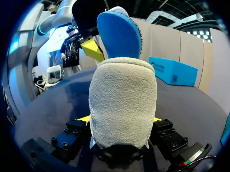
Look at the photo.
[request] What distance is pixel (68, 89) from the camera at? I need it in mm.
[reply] 270 millimetres
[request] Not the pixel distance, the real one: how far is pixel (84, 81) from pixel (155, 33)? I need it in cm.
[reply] 196.3 centimetres
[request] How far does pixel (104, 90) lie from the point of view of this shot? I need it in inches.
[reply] 2.4 inches
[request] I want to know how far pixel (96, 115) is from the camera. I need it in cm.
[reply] 6.2 centimetres
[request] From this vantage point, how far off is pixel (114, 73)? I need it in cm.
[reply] 6.0 centimetres
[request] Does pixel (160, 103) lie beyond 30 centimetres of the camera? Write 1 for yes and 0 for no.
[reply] 0
